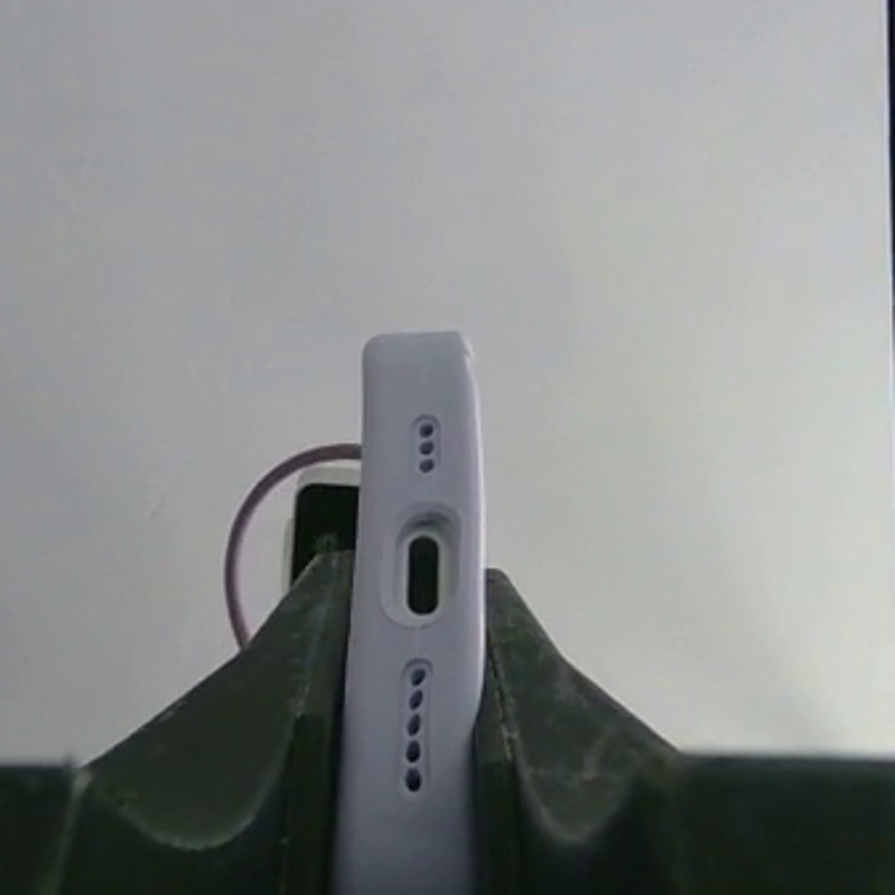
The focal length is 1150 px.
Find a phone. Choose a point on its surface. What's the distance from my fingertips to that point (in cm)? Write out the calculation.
Where the fingertips would meet: at (397, 578), depth ≈ 14.9 cm
Phone: at (402, 877), depth ≈ 8.6 cm
Ahead = object depth - fingertip depth = 8.6 - 14.9 = -6.3 cm
Right of the fingertips ≈ 0.2 cm
Down from the fingertips ≈ 1.5 cm
Distance = √(ahead² + right² + down²) = √((-6.3)² + 0.2² + 1.5²) = 6.5 cm
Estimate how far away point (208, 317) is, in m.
0.820
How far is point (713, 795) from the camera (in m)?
0.034
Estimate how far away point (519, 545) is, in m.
0.905
